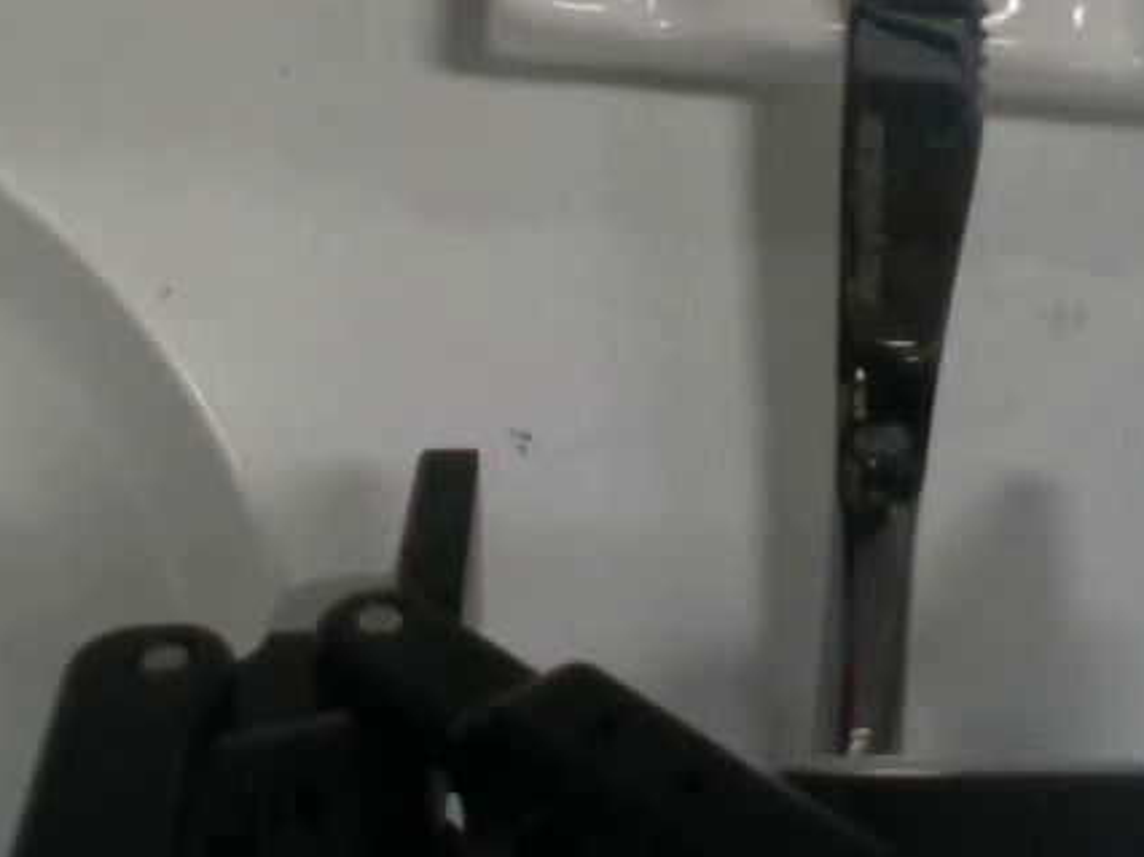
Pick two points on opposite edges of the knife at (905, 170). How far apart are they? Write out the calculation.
Actual span: about 1.7 cm
Edges: (843, 168), (977, 173)
Span in the image = sqrt((977 - 843)^2 + (173 - 168)^2) = 134 px
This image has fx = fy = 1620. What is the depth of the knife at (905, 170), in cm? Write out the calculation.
Depth = focal length * actual span / span in the image = 1620 * 1.7 / 134 = 20.6 cm
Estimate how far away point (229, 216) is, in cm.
20.8
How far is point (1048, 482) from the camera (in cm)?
21.4
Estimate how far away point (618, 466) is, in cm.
21.0
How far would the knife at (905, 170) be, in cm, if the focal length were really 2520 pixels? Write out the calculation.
Depth = focal length * actual span / span in the image = 2520 * 1.7 / 134 = 32.0 cm
